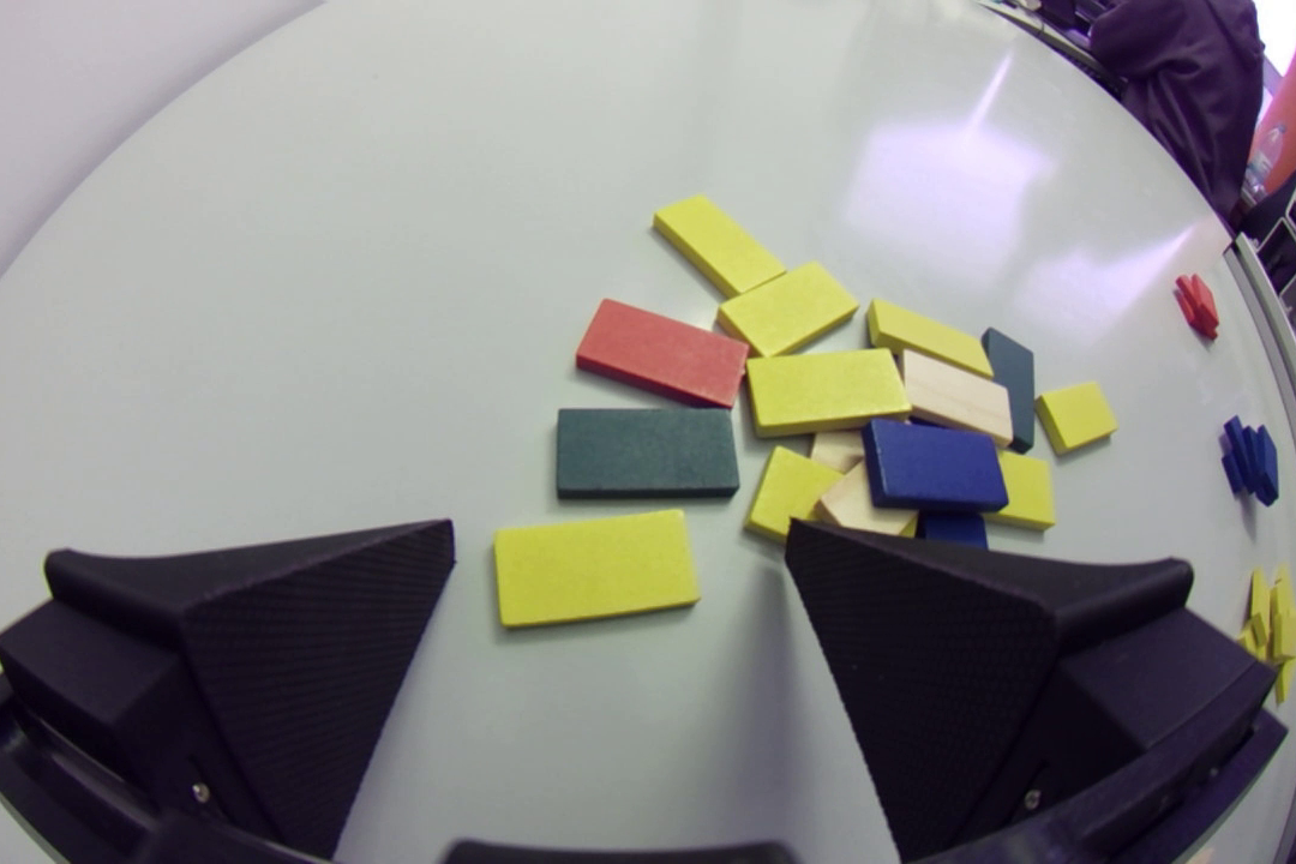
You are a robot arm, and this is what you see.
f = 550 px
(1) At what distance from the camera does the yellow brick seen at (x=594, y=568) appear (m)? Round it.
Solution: The camera is 0.11 meters from the yellow brick seen at (x=594, y=568).
